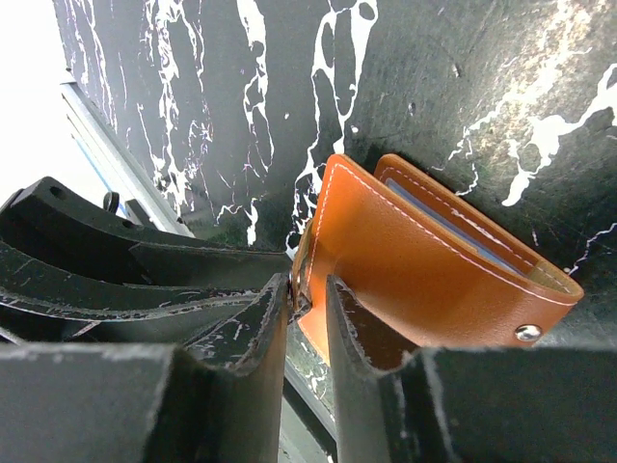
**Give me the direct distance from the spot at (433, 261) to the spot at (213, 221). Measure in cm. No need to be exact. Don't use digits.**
Eighteen centimetres.

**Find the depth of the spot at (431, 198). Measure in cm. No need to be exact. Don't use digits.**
Twelve centimetres.

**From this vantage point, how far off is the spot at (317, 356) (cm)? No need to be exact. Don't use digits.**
Twenty-two centimetres.

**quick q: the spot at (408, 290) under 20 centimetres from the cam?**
Yes.

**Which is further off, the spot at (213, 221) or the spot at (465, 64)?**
The spot at (213, 221).

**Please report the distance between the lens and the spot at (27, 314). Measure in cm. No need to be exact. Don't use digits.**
Twelve centimetres.

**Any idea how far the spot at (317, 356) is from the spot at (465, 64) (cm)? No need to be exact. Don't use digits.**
Seventeen centimetres.

